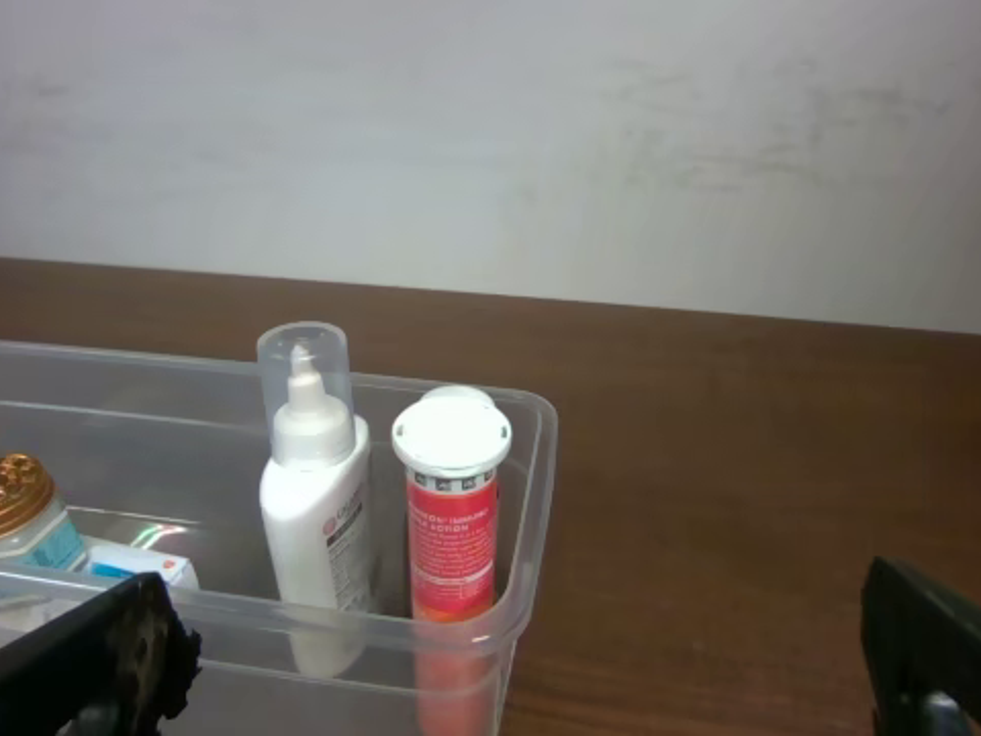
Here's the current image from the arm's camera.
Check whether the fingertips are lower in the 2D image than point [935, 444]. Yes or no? Yes.
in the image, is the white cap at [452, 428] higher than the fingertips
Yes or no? Yes.
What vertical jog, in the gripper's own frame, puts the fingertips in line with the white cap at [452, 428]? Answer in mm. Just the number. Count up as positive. -26
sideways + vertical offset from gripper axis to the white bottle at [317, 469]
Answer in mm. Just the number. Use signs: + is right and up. [-63, -61]
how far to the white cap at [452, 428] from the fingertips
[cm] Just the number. 10.1
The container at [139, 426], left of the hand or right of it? left
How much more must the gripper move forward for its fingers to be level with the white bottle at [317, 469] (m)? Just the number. 0.128
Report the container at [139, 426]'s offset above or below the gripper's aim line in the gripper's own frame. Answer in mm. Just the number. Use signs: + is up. -93
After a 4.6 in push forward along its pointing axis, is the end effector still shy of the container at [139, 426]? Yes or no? Yes.
